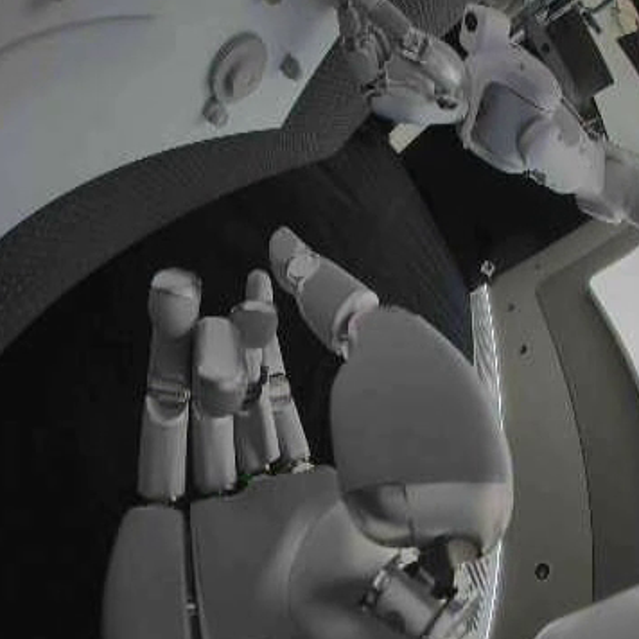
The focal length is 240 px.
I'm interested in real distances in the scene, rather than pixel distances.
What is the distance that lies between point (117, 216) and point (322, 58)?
0.988ft

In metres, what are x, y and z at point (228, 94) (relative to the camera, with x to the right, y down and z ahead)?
(-0.084, -0.171, 0.183)

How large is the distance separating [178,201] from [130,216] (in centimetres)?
7.8

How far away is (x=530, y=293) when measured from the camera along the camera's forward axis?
1992 millimetres

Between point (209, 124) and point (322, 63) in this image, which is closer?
point (209, 124)

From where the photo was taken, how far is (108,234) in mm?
204

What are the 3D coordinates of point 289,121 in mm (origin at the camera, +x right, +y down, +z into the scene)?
(-48, -267, 357)

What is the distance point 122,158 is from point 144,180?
56 mm

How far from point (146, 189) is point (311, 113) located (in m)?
0.311

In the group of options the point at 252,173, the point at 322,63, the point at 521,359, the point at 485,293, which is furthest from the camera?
the point at 485,293

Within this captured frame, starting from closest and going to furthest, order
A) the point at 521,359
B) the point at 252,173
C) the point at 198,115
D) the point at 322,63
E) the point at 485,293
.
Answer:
the point at 198,115, the point at 322,63, the point at 252,173, the point at 521,359, the point at 485,293

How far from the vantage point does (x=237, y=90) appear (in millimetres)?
183

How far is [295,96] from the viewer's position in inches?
11.57

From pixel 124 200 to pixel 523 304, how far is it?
2.969 m

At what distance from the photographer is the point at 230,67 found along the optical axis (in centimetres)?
16.2

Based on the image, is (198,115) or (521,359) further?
(521,359)

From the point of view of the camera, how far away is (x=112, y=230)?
20.6cm

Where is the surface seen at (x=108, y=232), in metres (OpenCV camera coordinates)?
(-0.233, -0.080, 0.202)

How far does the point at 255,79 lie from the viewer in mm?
188

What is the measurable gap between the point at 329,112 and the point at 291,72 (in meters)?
0.255

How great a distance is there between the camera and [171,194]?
0.262 m

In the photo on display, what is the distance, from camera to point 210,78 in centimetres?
16.5
